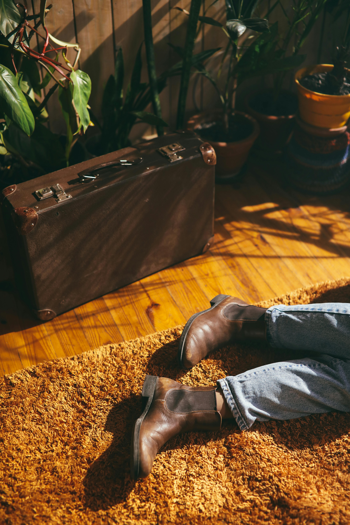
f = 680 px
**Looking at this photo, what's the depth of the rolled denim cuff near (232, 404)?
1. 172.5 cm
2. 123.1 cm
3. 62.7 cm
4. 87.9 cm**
1

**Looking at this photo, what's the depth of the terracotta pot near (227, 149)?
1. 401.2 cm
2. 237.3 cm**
2

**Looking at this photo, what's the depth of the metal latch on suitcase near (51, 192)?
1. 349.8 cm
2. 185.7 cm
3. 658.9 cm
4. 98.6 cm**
2

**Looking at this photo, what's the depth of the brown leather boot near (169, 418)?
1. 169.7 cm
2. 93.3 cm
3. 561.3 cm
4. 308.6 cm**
1

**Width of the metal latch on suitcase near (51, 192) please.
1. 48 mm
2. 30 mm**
1

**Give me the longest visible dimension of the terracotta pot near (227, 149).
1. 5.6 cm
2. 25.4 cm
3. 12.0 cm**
2

